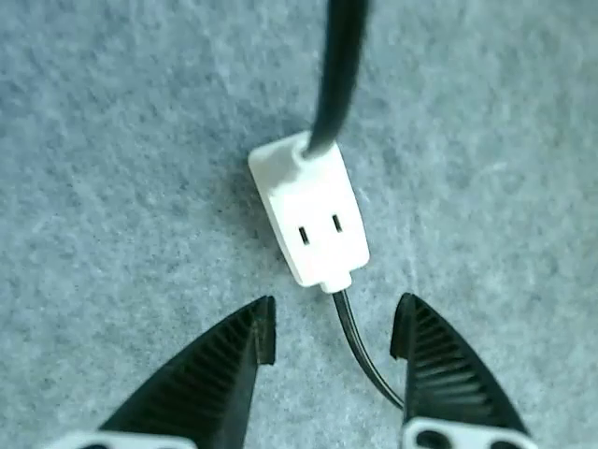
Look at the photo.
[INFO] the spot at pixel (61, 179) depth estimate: 15.7 centimetres.
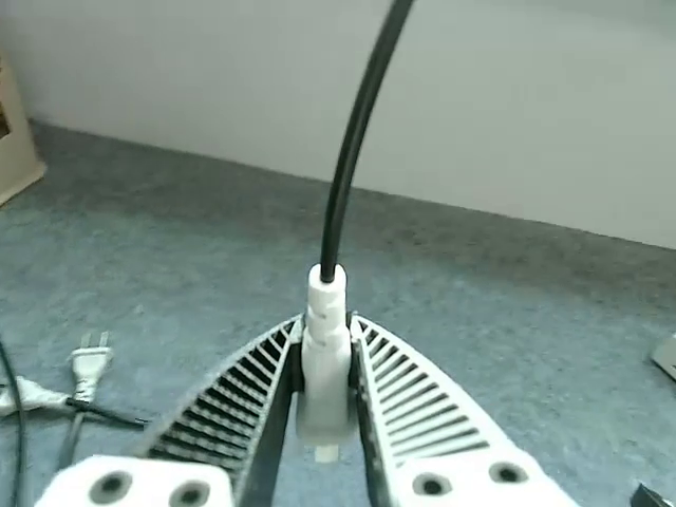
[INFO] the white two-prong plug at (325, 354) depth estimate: 11.6 centimetres.
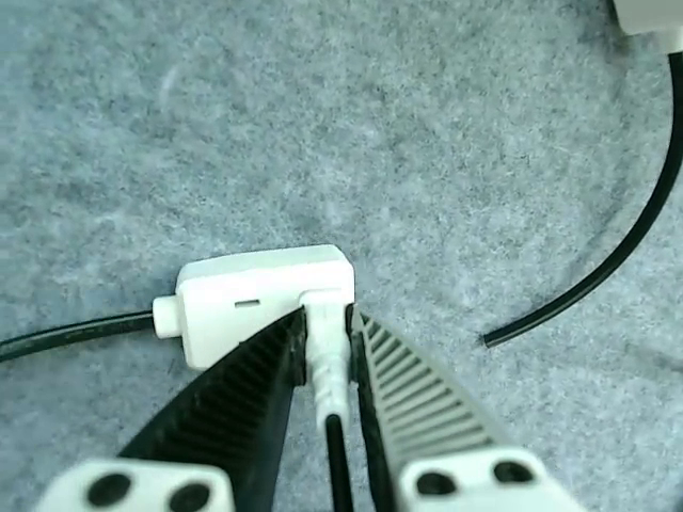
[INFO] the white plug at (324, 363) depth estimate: 12.0 centimetres.
